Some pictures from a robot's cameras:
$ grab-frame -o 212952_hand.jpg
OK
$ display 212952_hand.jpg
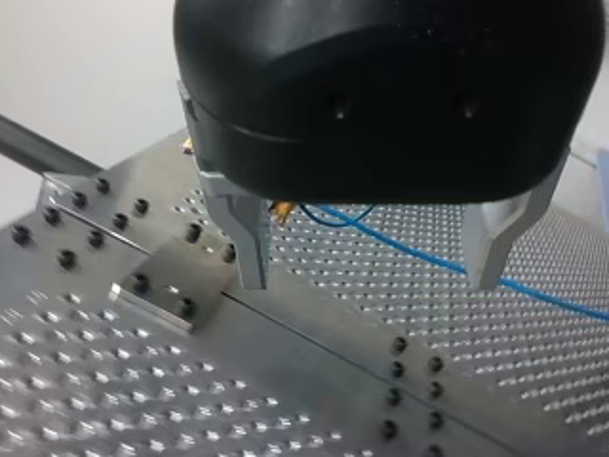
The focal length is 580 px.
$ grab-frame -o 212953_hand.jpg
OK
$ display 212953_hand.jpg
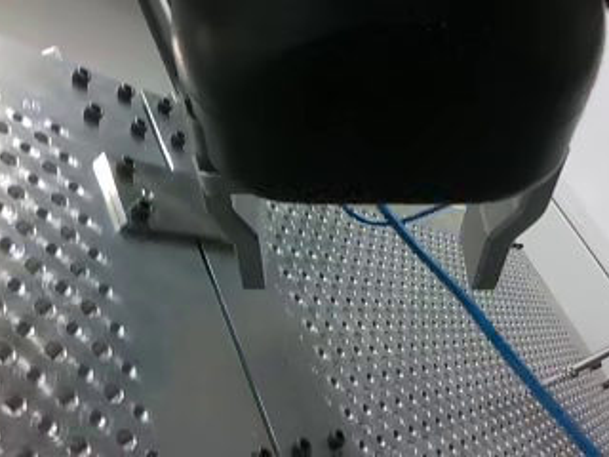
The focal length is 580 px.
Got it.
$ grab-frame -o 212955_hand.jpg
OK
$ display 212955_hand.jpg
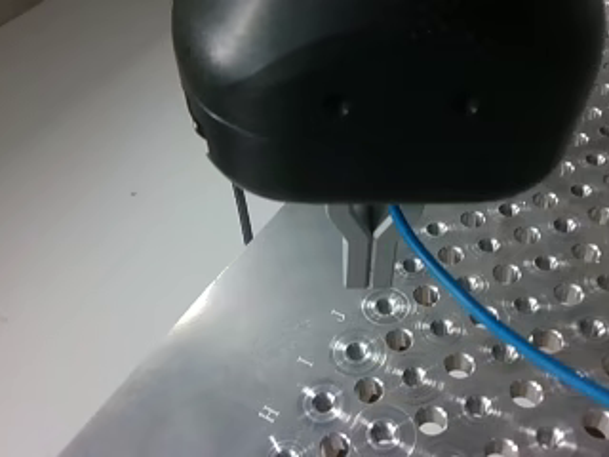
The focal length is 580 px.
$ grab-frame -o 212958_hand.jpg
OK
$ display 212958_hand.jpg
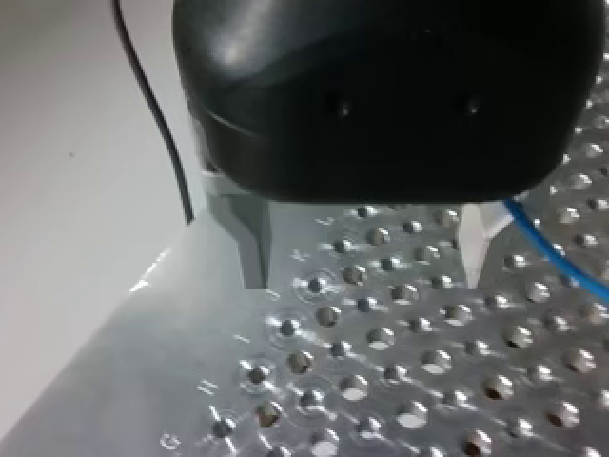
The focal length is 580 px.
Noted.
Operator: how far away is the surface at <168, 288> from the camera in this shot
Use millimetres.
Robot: 217 mm
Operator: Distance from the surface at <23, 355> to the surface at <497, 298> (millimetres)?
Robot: 972 mm
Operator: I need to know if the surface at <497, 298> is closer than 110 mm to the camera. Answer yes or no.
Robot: No
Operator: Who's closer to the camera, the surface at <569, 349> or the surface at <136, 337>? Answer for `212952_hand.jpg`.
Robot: The surface at <136, 337>
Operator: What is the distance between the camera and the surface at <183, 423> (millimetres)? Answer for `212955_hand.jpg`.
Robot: 174 mm
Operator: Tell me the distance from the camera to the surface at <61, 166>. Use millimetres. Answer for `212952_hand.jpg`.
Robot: 484 mm
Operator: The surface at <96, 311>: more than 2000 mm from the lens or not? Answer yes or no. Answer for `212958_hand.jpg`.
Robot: No
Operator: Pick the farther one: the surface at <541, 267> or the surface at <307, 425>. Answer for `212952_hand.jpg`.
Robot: The surface at <541, 267>
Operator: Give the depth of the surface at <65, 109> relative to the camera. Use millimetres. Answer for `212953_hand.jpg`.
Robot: 326 mm
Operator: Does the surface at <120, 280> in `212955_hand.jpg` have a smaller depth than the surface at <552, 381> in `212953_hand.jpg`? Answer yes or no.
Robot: No
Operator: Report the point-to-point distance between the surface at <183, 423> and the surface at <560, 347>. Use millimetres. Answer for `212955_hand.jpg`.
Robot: 116 mm
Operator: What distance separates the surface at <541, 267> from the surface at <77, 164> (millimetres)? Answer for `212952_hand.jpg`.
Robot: 535 mm
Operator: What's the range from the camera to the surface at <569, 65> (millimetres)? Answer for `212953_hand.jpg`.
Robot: 73 mm
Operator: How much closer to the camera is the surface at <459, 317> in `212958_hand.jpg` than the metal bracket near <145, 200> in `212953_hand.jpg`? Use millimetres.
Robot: 113 mm
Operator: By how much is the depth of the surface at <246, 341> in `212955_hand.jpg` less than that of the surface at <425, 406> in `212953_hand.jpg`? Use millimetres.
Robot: 218 mm
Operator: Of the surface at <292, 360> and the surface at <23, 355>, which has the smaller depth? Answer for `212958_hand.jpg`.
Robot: The surface at <292, 360>
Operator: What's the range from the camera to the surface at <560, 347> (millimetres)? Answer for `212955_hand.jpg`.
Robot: 172 mm
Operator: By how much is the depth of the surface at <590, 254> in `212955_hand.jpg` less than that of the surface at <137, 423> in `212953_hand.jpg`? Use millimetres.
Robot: 42 mm
